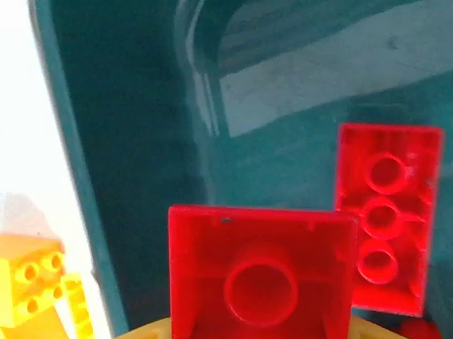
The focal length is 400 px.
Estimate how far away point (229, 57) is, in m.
0.16
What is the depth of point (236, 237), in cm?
7.0
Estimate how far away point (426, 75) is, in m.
0.14
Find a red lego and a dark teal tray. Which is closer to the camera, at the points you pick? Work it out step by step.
Red lego: at (262, 277), depth: about 7.0 cm
Dark teal tray: at (210, 66), depth: about 16.5 cm
Depths: 7.0 < 16.5
Answer: red lego
